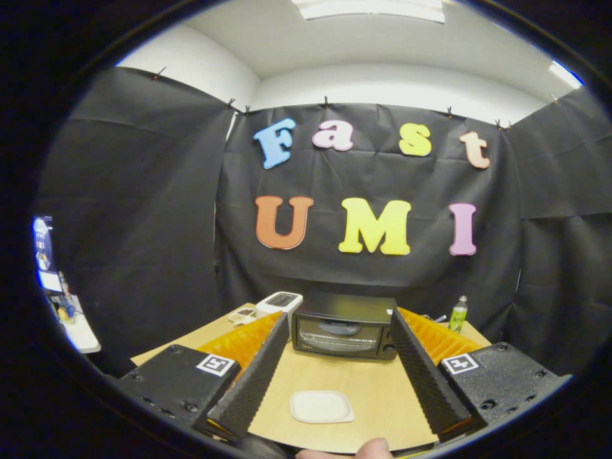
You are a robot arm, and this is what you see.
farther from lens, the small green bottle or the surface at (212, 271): surface at (212, 271)
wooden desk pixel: (379, 389)
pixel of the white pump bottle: Not in view
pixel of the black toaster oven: (343, 327)
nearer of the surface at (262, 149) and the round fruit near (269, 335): No round fruit in view
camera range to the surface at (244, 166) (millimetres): 1214
